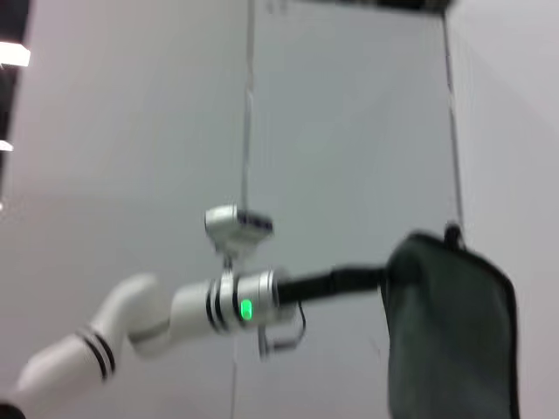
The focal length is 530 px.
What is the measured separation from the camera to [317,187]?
36.62 inches

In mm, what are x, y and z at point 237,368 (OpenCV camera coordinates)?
(-76, 250, 839)

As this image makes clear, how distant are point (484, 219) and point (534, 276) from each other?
0.136 metres

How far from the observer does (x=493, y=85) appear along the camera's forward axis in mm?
898

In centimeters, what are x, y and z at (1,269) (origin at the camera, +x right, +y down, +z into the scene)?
(-43.7, 9.0, 82.3)

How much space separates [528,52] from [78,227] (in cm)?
76.1

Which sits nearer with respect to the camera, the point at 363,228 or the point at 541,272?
the point at 541,272

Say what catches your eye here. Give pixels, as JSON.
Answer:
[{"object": "dark green towel", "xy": [451, 341]}]

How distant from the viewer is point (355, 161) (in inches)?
37.42

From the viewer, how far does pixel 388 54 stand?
1.007 metres

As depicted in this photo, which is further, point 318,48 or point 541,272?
point 318,48

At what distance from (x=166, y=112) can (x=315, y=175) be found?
11.16 inches

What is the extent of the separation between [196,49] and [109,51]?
0.152m

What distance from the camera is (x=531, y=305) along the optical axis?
2.636 feet

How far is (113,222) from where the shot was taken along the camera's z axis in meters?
0.866

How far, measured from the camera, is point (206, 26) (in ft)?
3.190

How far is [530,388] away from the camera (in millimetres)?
789
